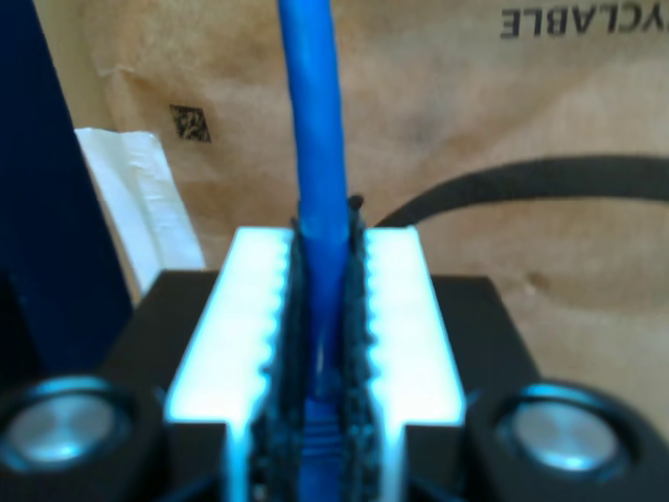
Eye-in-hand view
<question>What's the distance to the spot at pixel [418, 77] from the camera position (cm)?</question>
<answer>29.7 cm.</answer>
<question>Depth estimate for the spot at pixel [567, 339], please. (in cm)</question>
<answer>35.3 cm.</answer>
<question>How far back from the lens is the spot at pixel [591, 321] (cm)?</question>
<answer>34.3 cm.</answer>
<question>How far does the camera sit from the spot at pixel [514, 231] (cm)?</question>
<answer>32.4 cm.</answer>
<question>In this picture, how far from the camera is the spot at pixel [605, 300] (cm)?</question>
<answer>33.4 cm.</answer>
